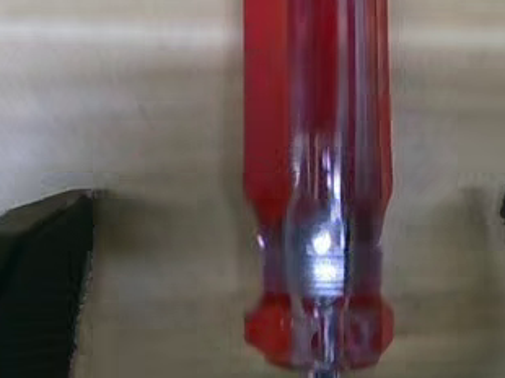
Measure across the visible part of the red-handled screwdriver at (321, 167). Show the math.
Actual size ≈ 2.2 cm
Edges: (245, 168), (391, 167)
Size in pixels = sqrt((391 - 245)^2 + (168 - 167)^2) = 146 px
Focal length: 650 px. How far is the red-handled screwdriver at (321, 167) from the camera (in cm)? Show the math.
Distance from the camera = focal length * actual size / size in pixels = 650 * 2.2 / 146 = 9.8 cm
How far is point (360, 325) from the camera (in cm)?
9.2
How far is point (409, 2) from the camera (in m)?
0.109
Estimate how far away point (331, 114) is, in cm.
9.3
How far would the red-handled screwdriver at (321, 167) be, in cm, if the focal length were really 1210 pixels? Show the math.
Distance from the camera = focal length * actual size / size in pixels = 1210 * 2.2 / 146 = 18.2 cm
